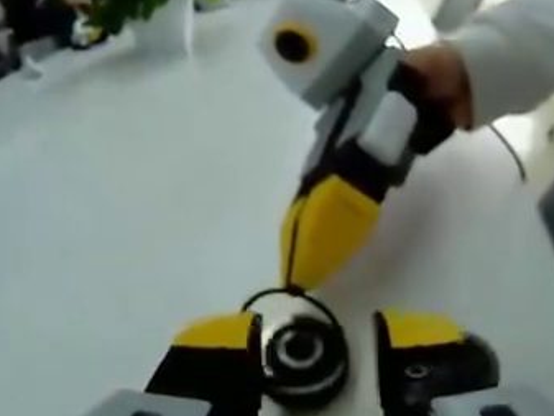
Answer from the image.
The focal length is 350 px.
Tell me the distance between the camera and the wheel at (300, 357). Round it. about 14 cm
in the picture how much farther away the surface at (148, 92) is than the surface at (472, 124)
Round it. about 26 cm
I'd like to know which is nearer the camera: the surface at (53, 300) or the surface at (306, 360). the surface at (306, 360)
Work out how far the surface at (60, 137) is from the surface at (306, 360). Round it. about 41 cm
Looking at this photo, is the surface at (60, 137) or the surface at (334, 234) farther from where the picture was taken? the surface at (60, 137)
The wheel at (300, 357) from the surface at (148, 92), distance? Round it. about 46 cm
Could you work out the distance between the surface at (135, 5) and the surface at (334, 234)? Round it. about 66 cm
